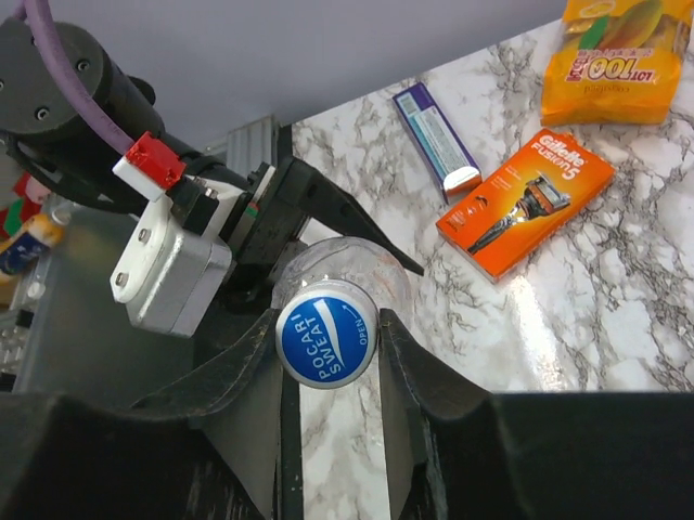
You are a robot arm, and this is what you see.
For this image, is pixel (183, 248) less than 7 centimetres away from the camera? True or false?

False.

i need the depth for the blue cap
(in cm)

12.1

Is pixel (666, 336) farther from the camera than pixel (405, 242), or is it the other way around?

pixel (405, 242)

